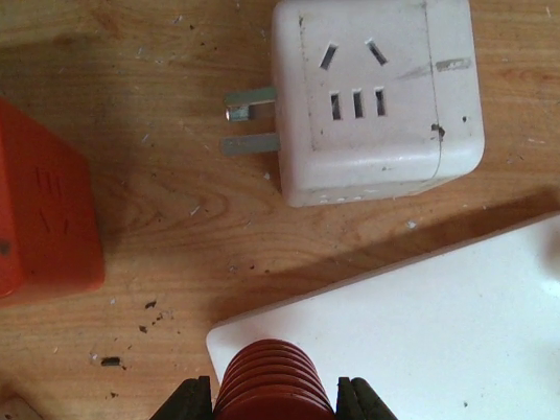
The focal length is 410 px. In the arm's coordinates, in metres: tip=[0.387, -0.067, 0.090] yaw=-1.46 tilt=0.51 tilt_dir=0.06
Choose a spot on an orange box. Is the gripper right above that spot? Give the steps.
Orange box: at (9, 199)
Going straight down, the gripper lands at: (275, 397)
Error right in the image: about -0.072 m
Error up in the image: about 0.050 m
Image right, in the arm's axes = (cos(yaw), sin(yaw)) = (cos(-1.46), sin(-1.46)) = (0.111, -0.994)
Image up, in the arm's axes = (-sin(yaw), cos(yaw)) = (0.994, 0.111)
Move = error right * image right + error up * image up = -0.072 * (0.111, -0.994) + 0.050 * (0.994, 0.111) = (0.042, 0.077) m
New position = tip + move = (0.387, -0.067) + (0.042, 0.077) = (0.429, 0.010) m
Length of the move = sqrt(0.042^2 + 0.077^2) = 0.088 m
Lined up (within 0.02 m)? 0.088 >= 0.02, so no
